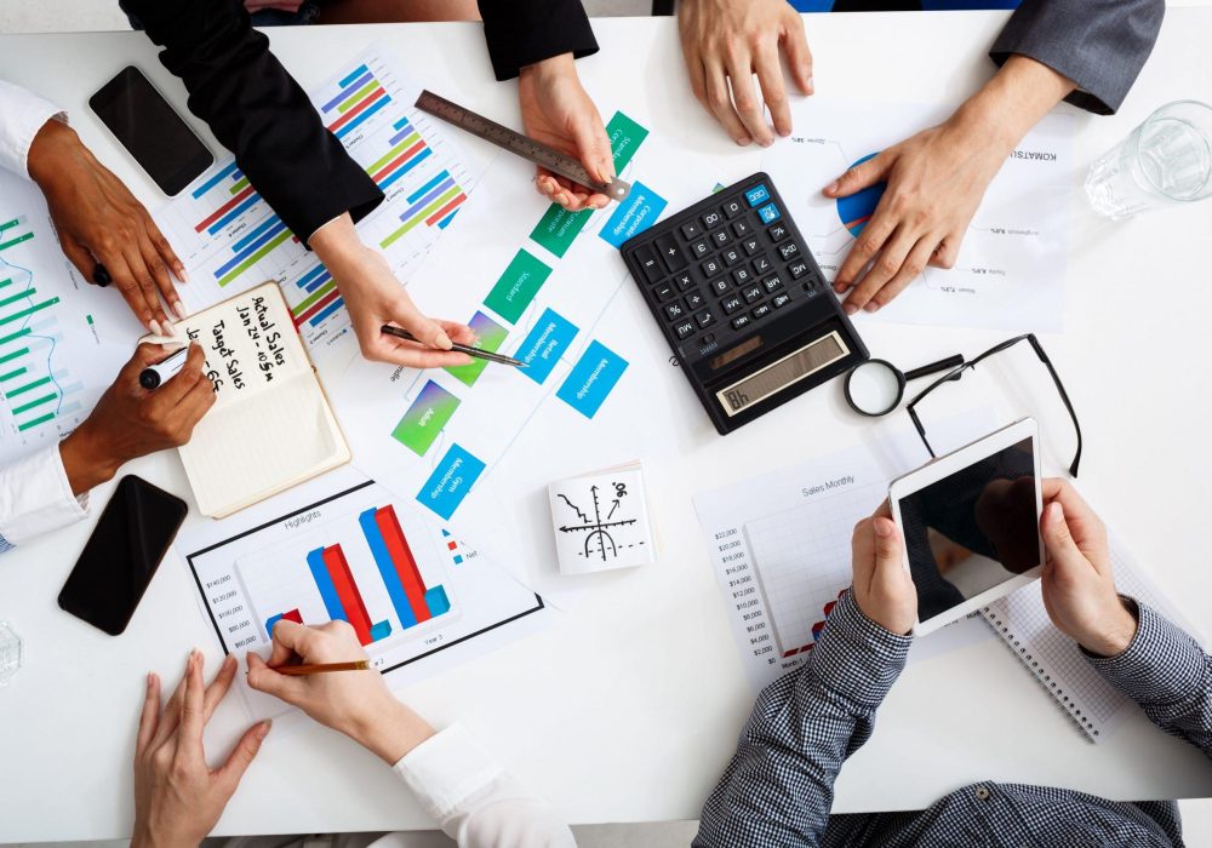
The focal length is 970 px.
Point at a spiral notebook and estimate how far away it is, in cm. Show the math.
Position in the image: (1065, 654)
Edges: (1090, 739), (1109, 538)
Size in the image = sqrt((1109 - 1090)^2 + (739 - 538)^2) = 202 px
Actual size ≈ 18.4 cm
Depth = focal length * actual size / size in the image = 970 * 18.4 / 202 = 88.4 cm
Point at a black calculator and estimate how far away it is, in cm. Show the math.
Position in the image: (743, 302)
Edges: (687, 210), (796, 394)
Size in the image = sqrt((796 - 687)^2 + (394 - 210)^2) = 214 px
Actual size ≈ 19.8 cm
Depth = focal length * actual size / size in the image = 970 * 19.8 / 214 = 89.7 cm
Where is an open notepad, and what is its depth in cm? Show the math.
Position in the image: (256, 406)
Edges: (251, 290), (261, 498)
Size in the image = sqrt((261 - 251)^2 + (498 - 290)^2) = 208 px
Actual size ≈ 19.9 cm
Depth = focal length * actual size / size in the image = 970 * 19.9 / 208 = 92.8 cm
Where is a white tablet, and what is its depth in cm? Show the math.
Position in the image: (971, 525)
Edges: (920, 634), (1024, 418)
Size in the image = sqrt((1024 - 920)^2 + (634 - 418)^2) = 240 px
Actual size ≈ 20.7 cm
Depth = focal length * actual size / size in the image = 970 * 20.7 / 240 = 83.7 cm
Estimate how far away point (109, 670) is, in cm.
93.5
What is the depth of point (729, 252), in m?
0.90
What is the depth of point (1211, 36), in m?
0.90
